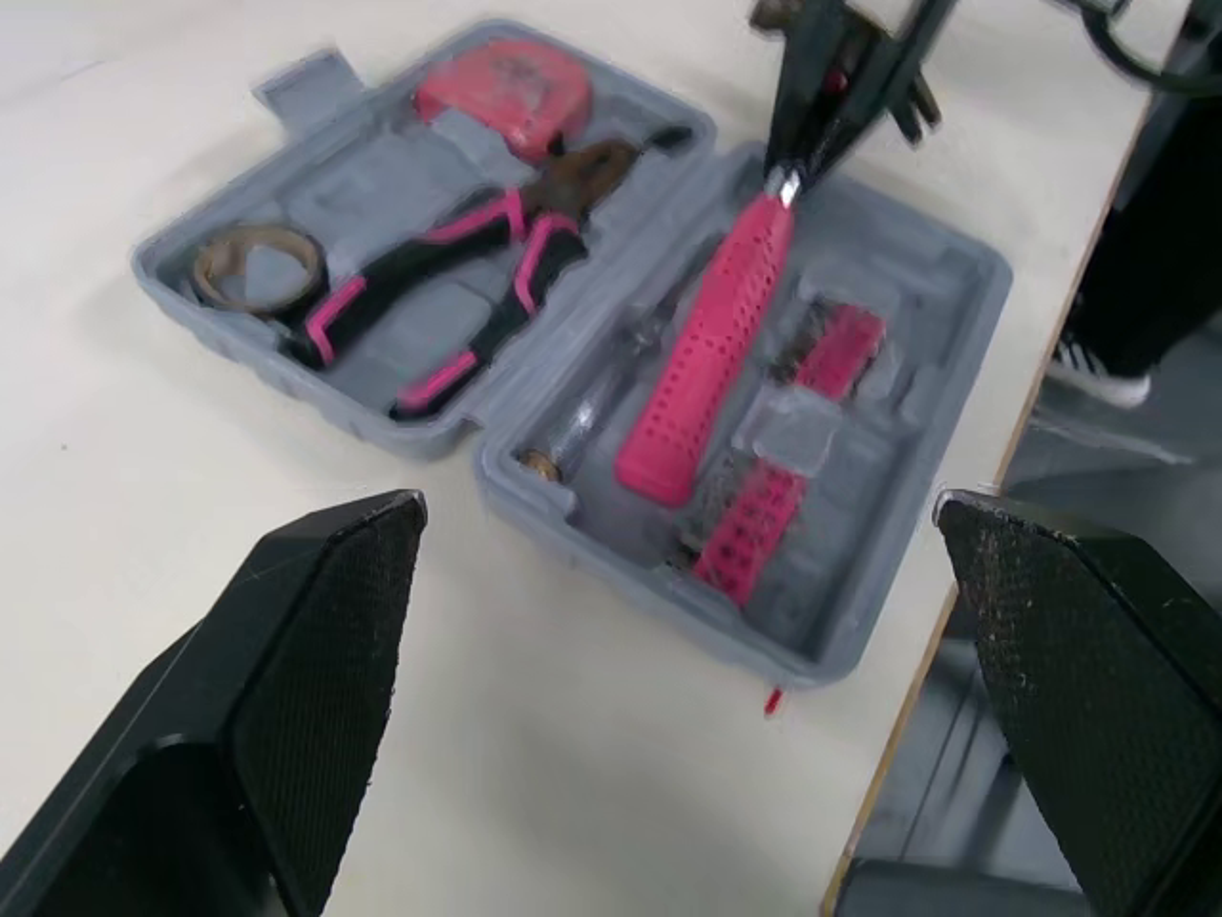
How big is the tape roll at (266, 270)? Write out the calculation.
Physical size: about 4.3 cm
Edge pixels: (197, 254), (325, 285)
Size in pixels = sqrt((325 - 197)^2 + (285 - 254)^2) = 132 px
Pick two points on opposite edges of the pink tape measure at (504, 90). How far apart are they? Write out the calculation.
Physical size: about 6.4 cm
Edge pixels: (440, 65), (585, 122)
Size in pixels = sqrt((585 - 440)^2 + (122 - 65)^2) = 156 px
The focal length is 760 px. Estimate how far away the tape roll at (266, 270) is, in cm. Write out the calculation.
Distance from the camera = focal length * physical size / size in pixels = 760 * 4.3 / 132 = 24.8 cm
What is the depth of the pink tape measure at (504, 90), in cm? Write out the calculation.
Distance from the camera = focal length * physical size / size in pixels = 760 * 6.4 / 156 = 31.2 cm
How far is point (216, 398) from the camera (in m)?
0.231
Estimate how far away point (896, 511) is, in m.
0.227
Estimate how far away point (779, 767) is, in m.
0.202
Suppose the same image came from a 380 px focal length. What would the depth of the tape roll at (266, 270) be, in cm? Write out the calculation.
Distance from the camera = focal length * physical size / size in pixels = 380 * 4.3 / 132 = 12.4 cm
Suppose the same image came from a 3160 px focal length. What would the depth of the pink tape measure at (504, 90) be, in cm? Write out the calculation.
Distance from the camera = focal length * physical size / size in pixels = 3160 * 6.4 / 156 = 129.6 cm
